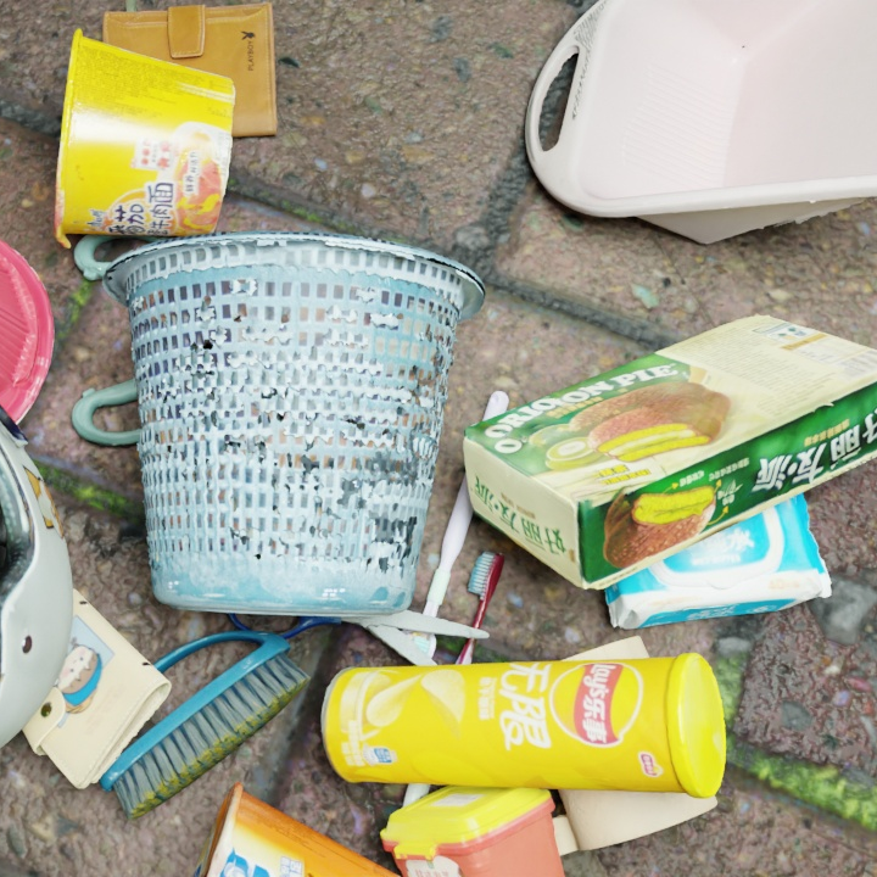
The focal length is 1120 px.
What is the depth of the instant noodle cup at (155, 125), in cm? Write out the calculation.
Edges: (77, 30), (77, 234)
Actual size across the line of sight ~ 14.0 cm
Size in pixels = 234 - 30 = 204 px
Depth = focal length * actual size / size in pixels = 1120 * 14.0 / 204 = 76.9 cm
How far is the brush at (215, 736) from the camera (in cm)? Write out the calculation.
Edges: (101, 786), (279, 634)
Actual size across the line of sight ~ 14.5 cm
Size in pixels = sqrt((279 - 101)**2 + (786 - 634)**2) = 234 px
Depth = focal length * actual size / size in pixels = 1120 * 14.5 / 234 = 69.4 cm
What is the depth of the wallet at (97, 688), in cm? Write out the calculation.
Edges: (125, 638), (31, 750)
Actual size across the line of sight ~ 9.1 cm
Size in pixels = sqrt((125 - 31)**2 + (750 - 638)**2) = 146 px
Depth = focal length * actual size / size in pixels = 1120 * 9.1 / 146 = 69.8 cm
